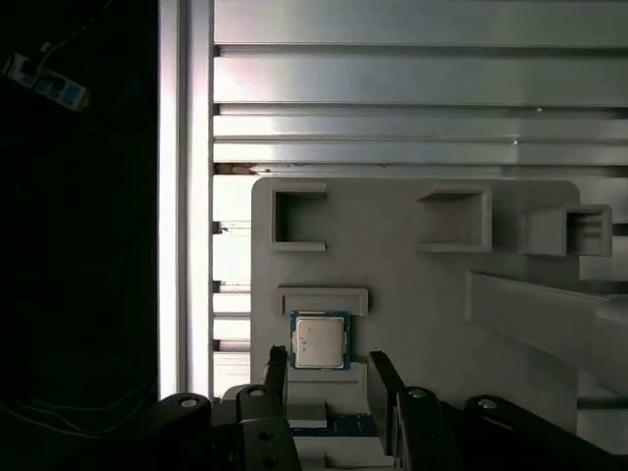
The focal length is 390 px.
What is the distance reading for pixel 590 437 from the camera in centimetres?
26.3

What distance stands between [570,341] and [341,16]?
237mm

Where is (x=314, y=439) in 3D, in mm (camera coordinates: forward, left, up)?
(256, -2, -130)

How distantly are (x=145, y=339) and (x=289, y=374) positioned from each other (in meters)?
0.997

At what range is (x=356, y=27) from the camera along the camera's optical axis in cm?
26.2

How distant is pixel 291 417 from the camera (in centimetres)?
23.9

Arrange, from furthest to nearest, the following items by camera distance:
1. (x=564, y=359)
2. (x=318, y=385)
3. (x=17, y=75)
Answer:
1. (x=17, y=75)
2. (x=318, y=385)
3. (x=564, y=359)

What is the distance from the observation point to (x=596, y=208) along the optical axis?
0.218 meters

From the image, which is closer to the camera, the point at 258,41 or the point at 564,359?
the point at 564,359

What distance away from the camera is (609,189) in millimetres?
262

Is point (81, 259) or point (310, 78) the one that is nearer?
point (310, 78)

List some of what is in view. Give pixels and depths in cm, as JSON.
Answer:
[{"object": "tabletop", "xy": [392, 78], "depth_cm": 26.2}, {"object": "cpu", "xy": [320, 340], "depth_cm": 24.5}, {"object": "grey holder plate", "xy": [423, 303], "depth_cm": 25.7}]

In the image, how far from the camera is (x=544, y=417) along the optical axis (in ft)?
0.847

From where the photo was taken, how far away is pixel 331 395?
25.6cm

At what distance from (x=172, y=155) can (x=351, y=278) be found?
0.479 feet

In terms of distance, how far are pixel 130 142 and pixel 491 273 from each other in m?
1.105

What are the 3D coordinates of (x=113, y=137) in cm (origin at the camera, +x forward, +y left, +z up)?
(110.5, 56.9, 30.1)

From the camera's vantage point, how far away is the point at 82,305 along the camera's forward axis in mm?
1108
